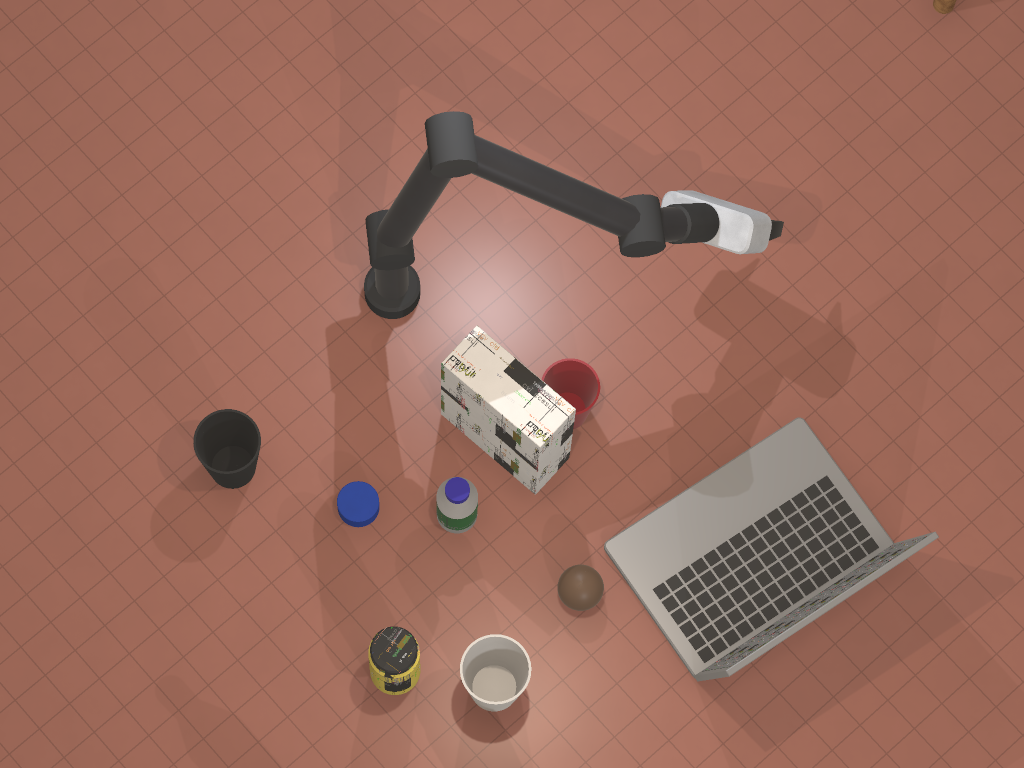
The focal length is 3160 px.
> What's the camera's distance to the cylinder at (358,504)? Report lengths in m. Round it.
3.9 m
> The cup at (495,671) — depth? Report lengths in m. Round it.
3.8 m
> What depth does the camera see point (382,666) at? Report lengths in m. Round it.
3.7 m
> Compute the depth of the bottle at (457,505) in camera coordinates. Report lengths in m. Round it.
3.8 m
> Please tell me the depth of the box at (506,409) as seen from the camera. Report lengths in m. Round it.
3.7 m
> How far back from the lens is point (281,34)? Report lengths in m. Round it.
4.1 m
> How far off is point (355,489) from whoever took this picture? Report lengths in m. Round it.
3.9 m
> How far does point (852,645) lie from the point of view of this shot? Report lengths in m. Round it.
3.9 m
